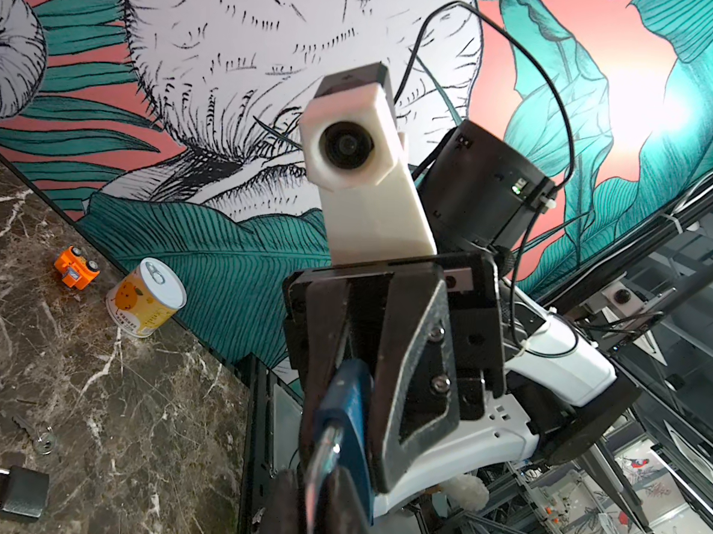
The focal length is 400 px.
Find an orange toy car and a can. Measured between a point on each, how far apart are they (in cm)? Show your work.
Orange toy car: pixel (79, 270), depth: about 46.9 cm
Can: pixel (148, 295), depth: about 49.0 cm
Gap across the image: about 7.6 cm
Depth gap = 49.0 - 46.9 = 2.1 cm
Total distance = sqrt(gap across the image^2 + depth gap^2) = sqrt(7.6^2 + 2.1^2) = 7.9 cm
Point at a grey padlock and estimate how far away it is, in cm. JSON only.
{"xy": [27, 483], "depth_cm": 30.1}
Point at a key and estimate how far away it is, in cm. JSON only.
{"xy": [43, 438], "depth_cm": 34.0}
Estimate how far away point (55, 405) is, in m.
0.37
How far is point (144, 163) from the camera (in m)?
0.60
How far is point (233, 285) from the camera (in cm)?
68.9
